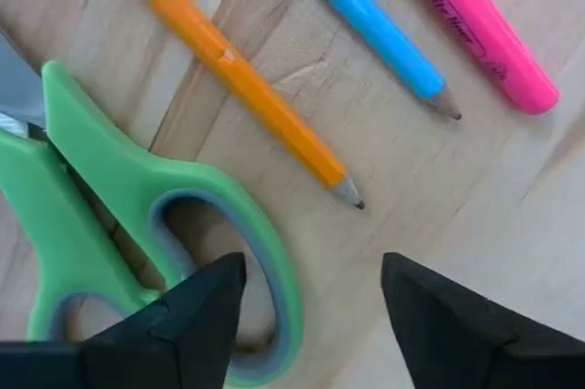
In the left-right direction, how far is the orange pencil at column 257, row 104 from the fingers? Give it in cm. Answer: left by 1.6cm
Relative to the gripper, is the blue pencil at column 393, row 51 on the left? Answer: nope
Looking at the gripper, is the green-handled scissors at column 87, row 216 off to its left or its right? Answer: left
